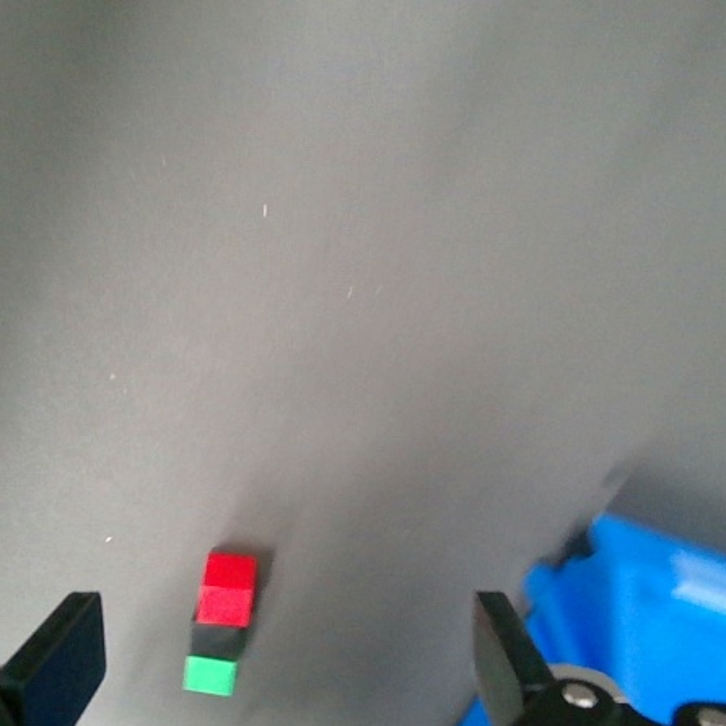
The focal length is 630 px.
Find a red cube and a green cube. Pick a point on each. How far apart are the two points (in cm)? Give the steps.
Red cube: pixel (227, 586), depth ≈ 43.1 cm
Green cube: pixel (209, 676), depth ≈ 46.1 cm
Offset in the image plane ≈ 7.8 cm
Depth offset = 46.1 − 43.1 = 3.0 cm
Distance = √(offset in the image plane² + depth offset²) = √(7.8² + 3.0²) = 8.4 cm
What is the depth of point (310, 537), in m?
0.452
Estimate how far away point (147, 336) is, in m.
0.394
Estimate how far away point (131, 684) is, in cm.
50.3
